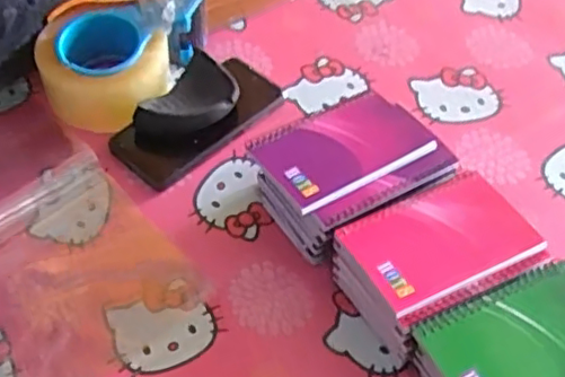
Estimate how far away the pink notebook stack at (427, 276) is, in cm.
52.1
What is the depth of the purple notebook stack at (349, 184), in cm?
56.9
